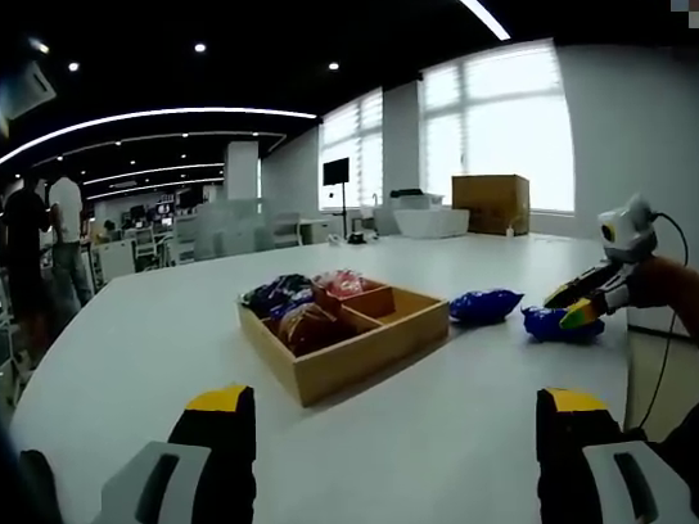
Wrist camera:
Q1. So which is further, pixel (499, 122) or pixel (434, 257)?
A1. Pixel (499, 122)

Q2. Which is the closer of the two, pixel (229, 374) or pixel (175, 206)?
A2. Pixel (229, 374)

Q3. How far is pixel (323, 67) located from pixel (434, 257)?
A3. 3.67 metres

